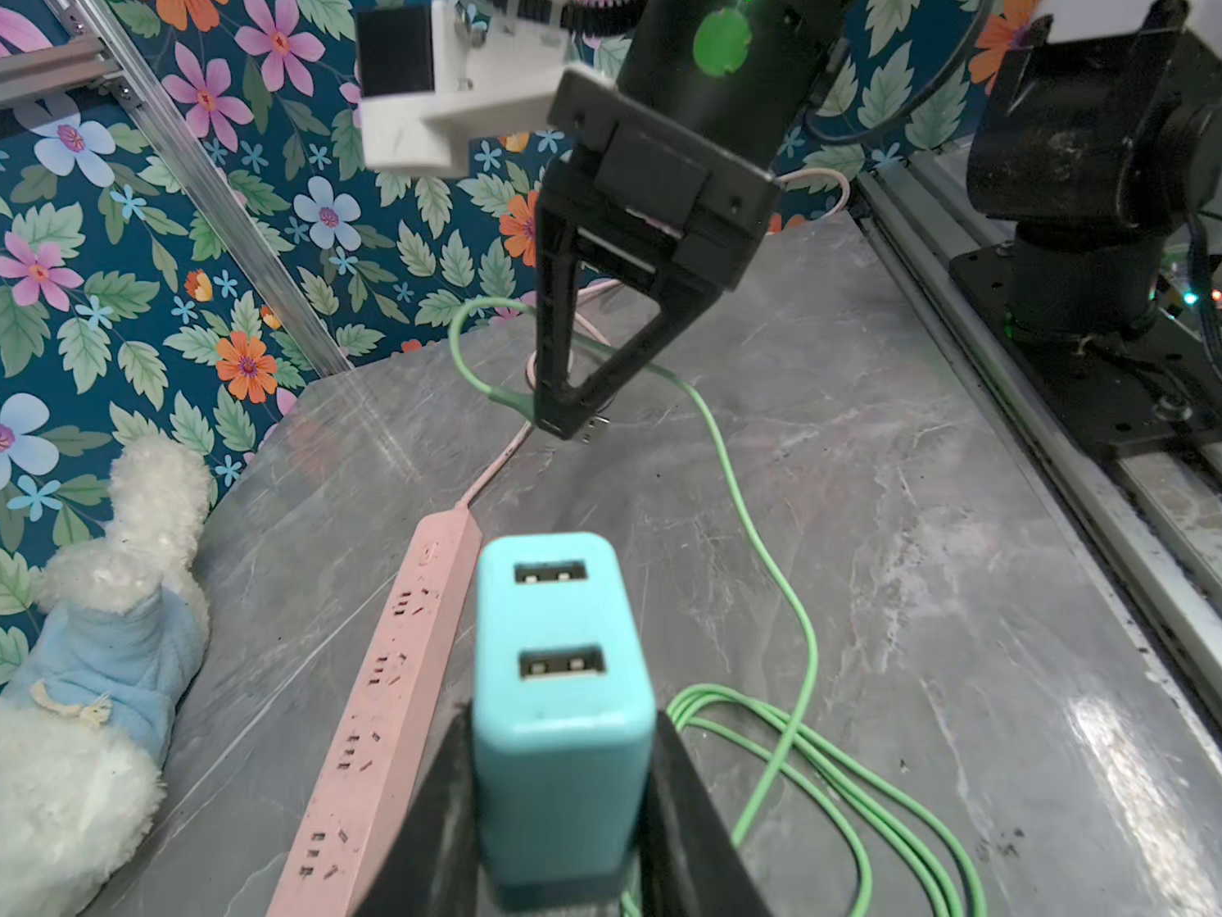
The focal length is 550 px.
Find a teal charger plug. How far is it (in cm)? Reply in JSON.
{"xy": [562, 686], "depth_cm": 7.4}
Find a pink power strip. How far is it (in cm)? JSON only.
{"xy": [365, 782], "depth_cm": 27.8}
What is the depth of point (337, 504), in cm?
53.8
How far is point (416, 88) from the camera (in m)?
0.184
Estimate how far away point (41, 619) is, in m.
0.471
